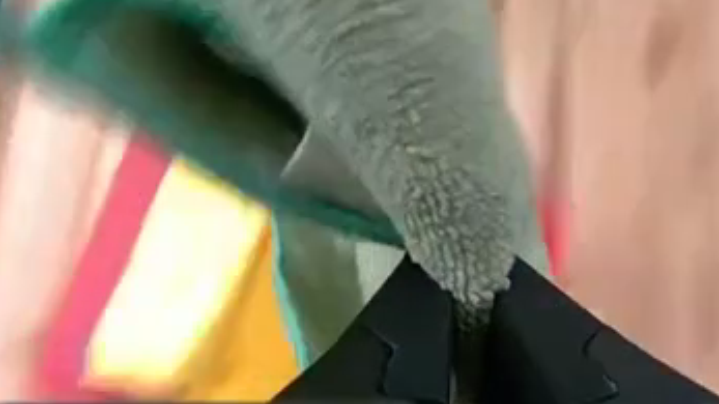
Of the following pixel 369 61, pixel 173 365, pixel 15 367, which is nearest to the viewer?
pixel 369 61

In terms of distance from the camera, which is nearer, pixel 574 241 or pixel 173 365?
pixel 173 365

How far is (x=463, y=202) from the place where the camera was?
0.088 meters

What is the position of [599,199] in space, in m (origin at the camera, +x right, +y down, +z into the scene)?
(0.167, -0.001, 0.454)

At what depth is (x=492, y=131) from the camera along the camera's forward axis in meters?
0.088

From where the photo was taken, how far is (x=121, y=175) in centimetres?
46.9

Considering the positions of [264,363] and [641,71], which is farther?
[641,71]

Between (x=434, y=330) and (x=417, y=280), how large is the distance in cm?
1.5

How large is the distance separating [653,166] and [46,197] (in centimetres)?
41.8

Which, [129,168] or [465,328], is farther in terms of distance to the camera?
[129,168]

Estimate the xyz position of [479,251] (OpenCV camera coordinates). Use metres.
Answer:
(0.016, 0.007, 0.089)

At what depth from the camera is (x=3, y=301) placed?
17.86 inches

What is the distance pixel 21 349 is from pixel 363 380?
0.444 metres

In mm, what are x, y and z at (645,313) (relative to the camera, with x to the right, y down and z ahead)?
(190, 74, 437)

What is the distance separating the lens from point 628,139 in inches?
18.20

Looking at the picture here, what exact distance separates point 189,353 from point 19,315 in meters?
0.139

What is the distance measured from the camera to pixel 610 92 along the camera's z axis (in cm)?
47.1

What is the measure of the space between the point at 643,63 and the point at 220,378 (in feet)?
1.179

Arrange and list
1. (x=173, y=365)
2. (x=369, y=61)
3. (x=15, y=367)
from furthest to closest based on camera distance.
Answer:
(x=15, y=367) > (x=173, y=365) > (x=369, y=61)

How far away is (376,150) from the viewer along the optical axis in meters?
0.088

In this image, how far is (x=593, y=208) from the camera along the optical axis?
45.3 cm

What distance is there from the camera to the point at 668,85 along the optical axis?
0.470 m

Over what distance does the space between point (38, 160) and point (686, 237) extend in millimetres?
448
